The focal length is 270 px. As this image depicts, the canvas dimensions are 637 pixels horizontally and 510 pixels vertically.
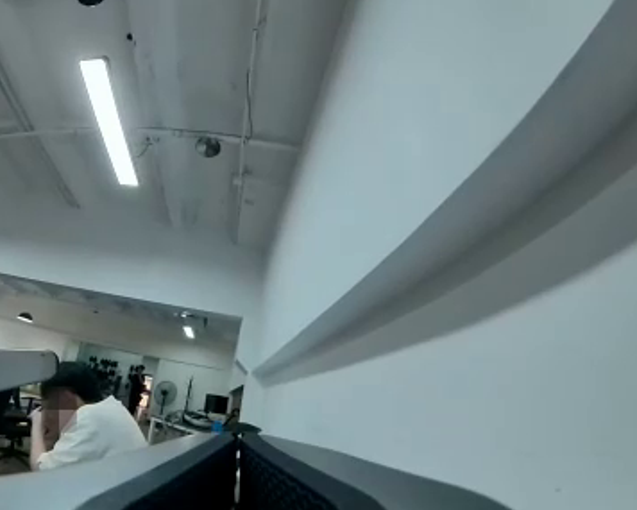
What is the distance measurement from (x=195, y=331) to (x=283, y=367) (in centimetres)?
323.8

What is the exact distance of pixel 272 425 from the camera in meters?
1.872

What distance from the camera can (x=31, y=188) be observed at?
8.298ft

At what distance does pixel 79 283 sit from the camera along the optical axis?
235.3cm

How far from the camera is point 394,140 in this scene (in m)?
0.685

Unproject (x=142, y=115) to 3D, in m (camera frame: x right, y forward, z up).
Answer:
(-1.425, 1.908, 1.286)

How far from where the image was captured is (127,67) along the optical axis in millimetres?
1662

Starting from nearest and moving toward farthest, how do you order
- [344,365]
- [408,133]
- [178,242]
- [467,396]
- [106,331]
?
1. [467,396]
2. [408,133]
3. [344,365]
4. [178,242]
5. [106,331]

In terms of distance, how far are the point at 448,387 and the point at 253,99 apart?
80.33 inches

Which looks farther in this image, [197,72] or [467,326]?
[197,72]

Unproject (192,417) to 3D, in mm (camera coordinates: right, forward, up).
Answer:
(-1485, 2662, -2020)

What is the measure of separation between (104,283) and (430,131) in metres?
3.391

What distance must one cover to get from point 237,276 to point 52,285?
2.415 metres

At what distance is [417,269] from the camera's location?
0.665m

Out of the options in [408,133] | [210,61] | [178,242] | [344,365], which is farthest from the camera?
[178,242]

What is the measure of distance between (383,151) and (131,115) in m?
2.399

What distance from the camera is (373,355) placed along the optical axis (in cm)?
86.5

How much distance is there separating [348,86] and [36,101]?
9.880 ft

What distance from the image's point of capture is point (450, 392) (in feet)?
1.737

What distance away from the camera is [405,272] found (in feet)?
2.231

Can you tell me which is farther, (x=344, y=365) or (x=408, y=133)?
(x=344, y=365)

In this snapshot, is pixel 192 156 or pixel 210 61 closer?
pixel 210 61

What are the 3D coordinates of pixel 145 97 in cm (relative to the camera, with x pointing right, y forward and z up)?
(-125.9, 172.2, 131.7)
